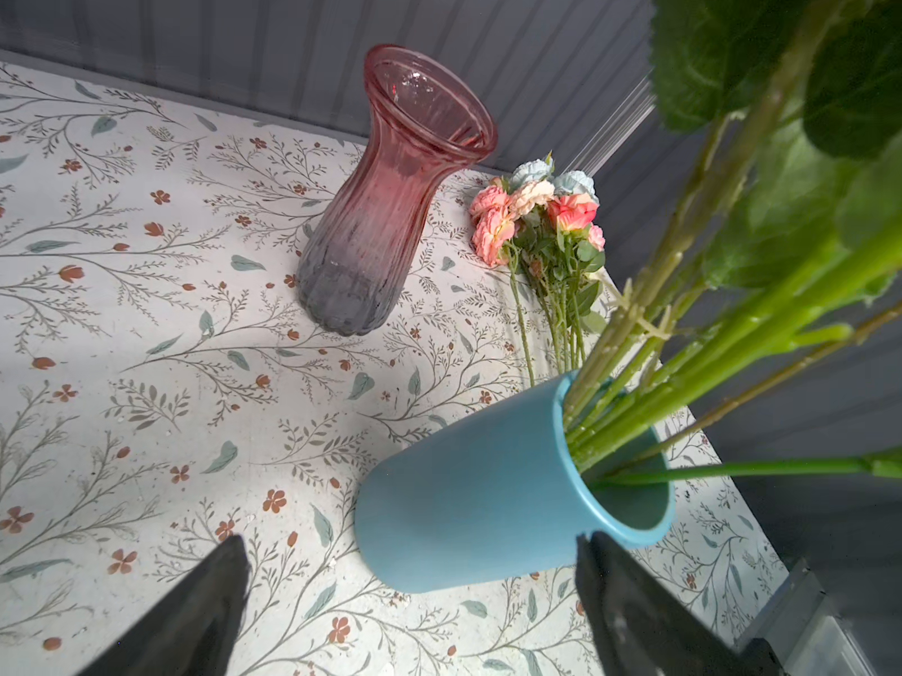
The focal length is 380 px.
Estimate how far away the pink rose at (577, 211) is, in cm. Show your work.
Physical span ≈ 6.6 cm
Opposite edges: (549, 215), (596, 209)
Span in pixels = sqrt((596 - 549)^2 + (215 - 209)^2) = 47 px
Depth = focal length * physical span / span in pixels = 380 * 6.6 / 47 = 53.4 cm
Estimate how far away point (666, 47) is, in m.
0.080
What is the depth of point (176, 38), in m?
0.429
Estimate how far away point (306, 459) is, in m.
0.314
